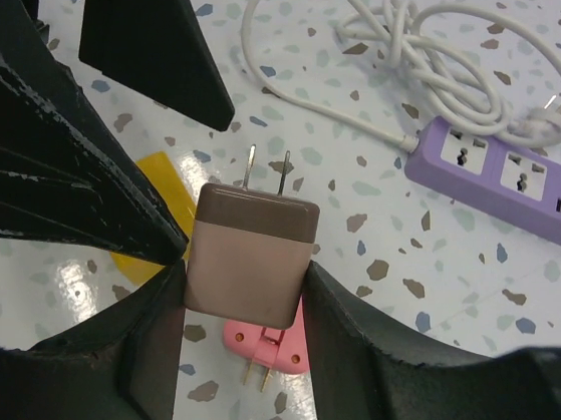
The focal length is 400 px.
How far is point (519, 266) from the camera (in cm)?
31.0
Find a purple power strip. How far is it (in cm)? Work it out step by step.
Location: (482, 191)
Edges: (480, 209), (508, 145)
Size in pixels = √((508 - 480)² + (209 - 145)²) = 70 px
True size ≈ 5.4 cm
Depth = focal length × true size / size in pixels = 400 × 5.4 / 70 = 30.9 cm
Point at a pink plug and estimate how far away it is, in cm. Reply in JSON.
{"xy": [278, 350], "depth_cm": 26.0}
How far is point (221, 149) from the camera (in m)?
0.32
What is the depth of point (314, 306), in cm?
11.8
